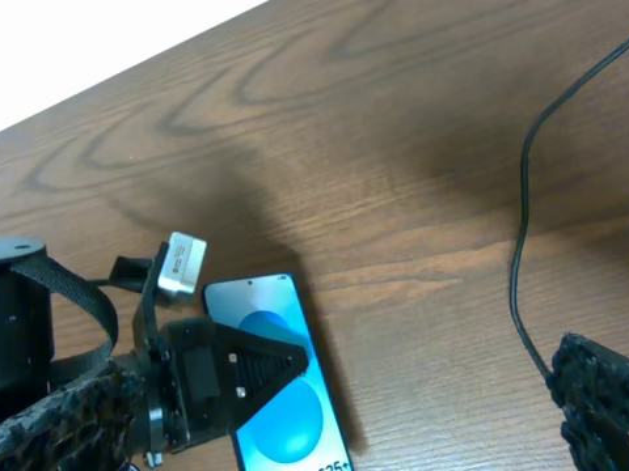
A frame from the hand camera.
With respect to the fingers, the phone is located on the left.
Ignoring sideways offset, the phone is ahead of the fingertips along the tool axis by 0.13 m.
